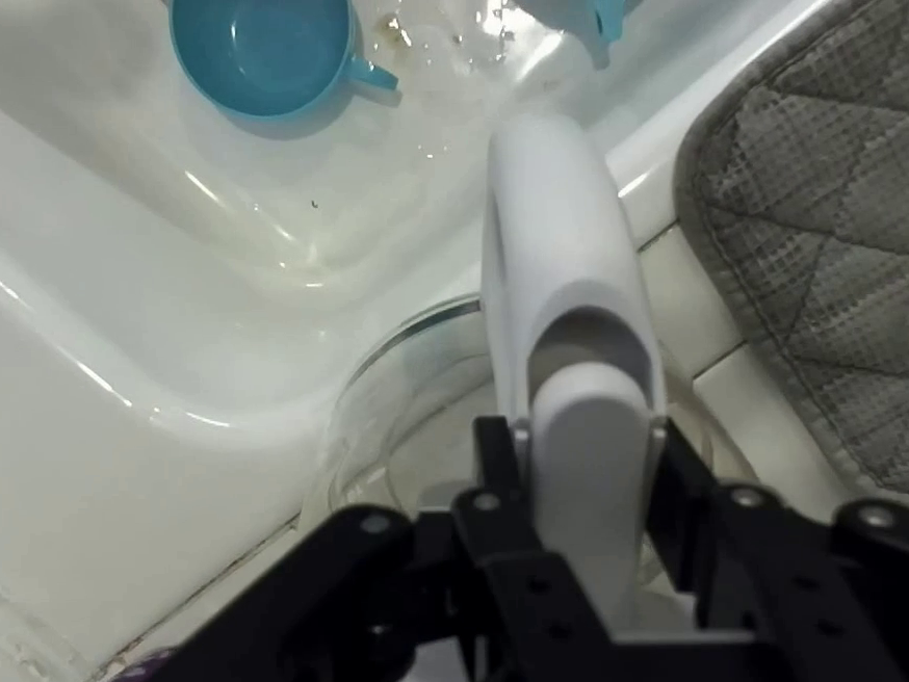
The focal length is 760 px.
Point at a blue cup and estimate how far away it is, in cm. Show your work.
Pixel: (263, 51)
Opposite edges: (177, 58), (359, 58)
Apparent size = 359 − 177 = 182 px
Real size ≈ 9.8 cm
Depth = focal length × real size ÷ apparent size = 760 × 9.8 ÷ 182 = 40.9 cm
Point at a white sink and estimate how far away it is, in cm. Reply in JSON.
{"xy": [112, 297], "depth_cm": 35.0}
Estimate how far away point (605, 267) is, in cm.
15.7
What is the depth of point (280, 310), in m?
0.462
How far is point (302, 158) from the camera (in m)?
0.470
